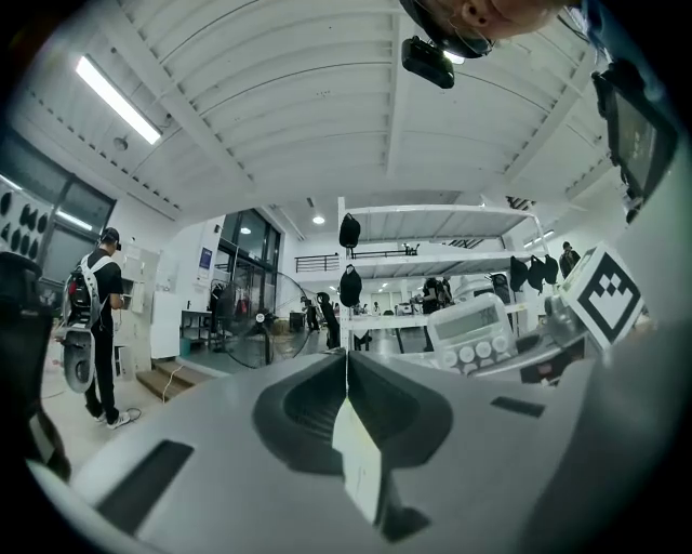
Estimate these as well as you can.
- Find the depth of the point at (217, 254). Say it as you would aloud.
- twelve feet
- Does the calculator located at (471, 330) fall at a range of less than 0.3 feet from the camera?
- no
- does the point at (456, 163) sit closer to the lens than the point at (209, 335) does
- yes
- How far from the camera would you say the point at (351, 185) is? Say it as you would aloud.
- six feet
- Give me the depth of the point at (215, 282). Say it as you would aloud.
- eleven feet
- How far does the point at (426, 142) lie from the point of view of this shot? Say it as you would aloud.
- five feet
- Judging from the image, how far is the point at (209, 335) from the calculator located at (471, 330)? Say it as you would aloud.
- fourteen feet
